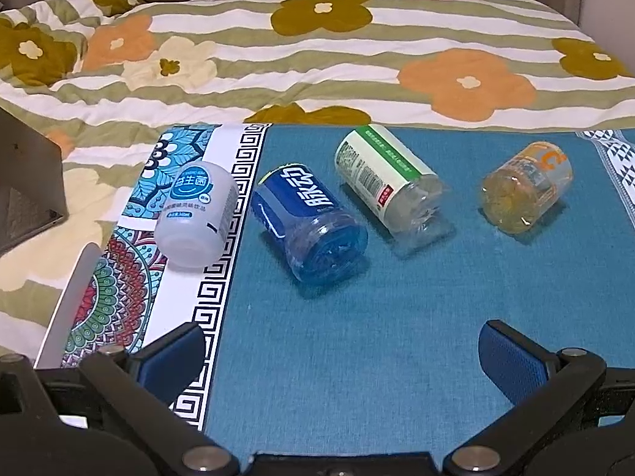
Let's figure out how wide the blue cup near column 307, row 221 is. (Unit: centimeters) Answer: 5.6
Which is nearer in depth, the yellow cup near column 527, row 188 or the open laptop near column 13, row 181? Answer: yellow cup
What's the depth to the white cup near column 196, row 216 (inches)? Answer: 13.6
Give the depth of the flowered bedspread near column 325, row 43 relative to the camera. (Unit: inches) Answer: 39.9
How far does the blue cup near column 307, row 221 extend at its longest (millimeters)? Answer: 107
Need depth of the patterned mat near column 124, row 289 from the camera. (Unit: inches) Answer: 14.3
